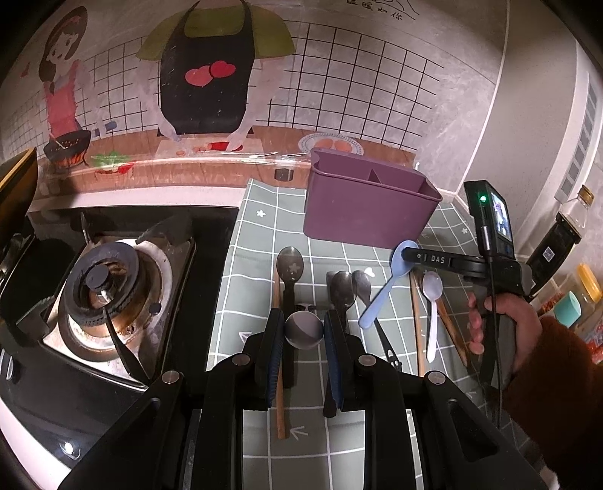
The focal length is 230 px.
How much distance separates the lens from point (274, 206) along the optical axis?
36.4cm

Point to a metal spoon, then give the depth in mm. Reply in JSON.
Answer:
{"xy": [304, 331], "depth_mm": 114}

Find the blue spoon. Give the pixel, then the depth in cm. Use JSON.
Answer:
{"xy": [380, 294], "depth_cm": 27.4}

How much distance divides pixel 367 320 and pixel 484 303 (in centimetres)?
13.4

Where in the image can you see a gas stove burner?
(101,287)

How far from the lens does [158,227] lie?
0.747ft

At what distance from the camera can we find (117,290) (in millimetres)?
194

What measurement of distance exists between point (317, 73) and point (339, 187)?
0.666 feet

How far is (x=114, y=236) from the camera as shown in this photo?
26.6 centimetres

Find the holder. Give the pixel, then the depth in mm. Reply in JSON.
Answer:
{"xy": [361, 211], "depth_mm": 293}

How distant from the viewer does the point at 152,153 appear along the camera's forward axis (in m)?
0.347

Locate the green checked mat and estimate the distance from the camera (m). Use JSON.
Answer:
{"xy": [259, 234], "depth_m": 0.316}

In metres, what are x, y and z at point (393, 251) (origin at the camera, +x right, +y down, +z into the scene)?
(0.140, -0.005, 0.341)

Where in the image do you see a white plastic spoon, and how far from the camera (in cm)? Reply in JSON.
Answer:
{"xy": [432, 296], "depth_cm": 27.4}

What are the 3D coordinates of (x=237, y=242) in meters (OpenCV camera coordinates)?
(-0.085, -0.016, 0.293)

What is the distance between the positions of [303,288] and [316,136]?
260 mm

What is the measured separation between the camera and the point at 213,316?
0.221 meters

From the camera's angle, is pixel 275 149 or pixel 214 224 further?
pixel 275 149

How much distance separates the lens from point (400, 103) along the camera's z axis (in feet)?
1.029

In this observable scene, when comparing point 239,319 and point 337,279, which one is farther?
point 337,279

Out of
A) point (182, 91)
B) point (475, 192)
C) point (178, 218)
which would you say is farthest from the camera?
point (182, 91)

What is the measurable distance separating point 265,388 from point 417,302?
0.263 m

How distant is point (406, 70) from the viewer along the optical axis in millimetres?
267
